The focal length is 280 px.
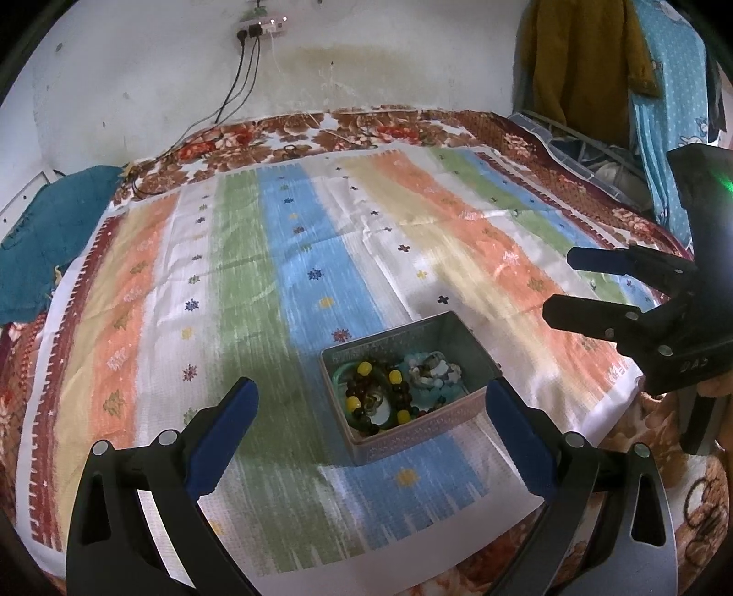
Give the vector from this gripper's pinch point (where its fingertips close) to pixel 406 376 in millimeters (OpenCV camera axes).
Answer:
(36, 43, 157)

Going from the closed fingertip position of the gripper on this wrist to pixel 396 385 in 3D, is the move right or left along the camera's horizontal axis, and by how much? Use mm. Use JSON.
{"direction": "right", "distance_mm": 24}

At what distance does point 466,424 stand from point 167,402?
32.3 centimetres

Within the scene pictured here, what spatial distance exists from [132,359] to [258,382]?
0.198 m

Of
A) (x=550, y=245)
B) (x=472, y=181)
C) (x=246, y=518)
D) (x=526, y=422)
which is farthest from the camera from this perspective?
(x=472, y=181)

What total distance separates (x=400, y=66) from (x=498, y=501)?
125.5cm

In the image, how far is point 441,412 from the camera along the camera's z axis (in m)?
0.204

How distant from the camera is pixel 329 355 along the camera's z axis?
243mm

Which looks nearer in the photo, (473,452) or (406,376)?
(473,452)

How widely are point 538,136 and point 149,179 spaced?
1.524 m

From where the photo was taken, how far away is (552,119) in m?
0.879

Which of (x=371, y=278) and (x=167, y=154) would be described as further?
(x=167, y=154)

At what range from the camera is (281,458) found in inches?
8.65

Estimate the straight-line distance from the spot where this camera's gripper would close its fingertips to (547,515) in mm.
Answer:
98

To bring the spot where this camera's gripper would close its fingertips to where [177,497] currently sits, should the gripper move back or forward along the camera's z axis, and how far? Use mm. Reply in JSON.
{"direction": "back", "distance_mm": 87}

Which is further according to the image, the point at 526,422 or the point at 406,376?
the point at 406,376

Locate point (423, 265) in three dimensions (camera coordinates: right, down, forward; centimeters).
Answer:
(7.7, -5.6, 41.4)

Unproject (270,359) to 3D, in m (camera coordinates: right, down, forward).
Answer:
(-0.114, 0.063, 0.297)

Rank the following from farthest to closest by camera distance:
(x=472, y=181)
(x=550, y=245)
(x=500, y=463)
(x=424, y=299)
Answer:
1. (x=472, y=181)
2. (x=550, y=245)
3. (x=424, y=299)
4. (x=500, y=463)

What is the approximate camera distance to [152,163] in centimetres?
65.6

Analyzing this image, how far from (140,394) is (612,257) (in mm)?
486

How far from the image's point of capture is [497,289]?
0.397 metres

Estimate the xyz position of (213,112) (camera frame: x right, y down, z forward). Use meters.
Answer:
(-0.548, -0.659, 0.692)

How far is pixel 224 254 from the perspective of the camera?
16.54 inches

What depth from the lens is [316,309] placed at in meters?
0.355

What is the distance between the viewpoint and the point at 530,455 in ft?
0.223

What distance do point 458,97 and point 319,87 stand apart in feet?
2.023
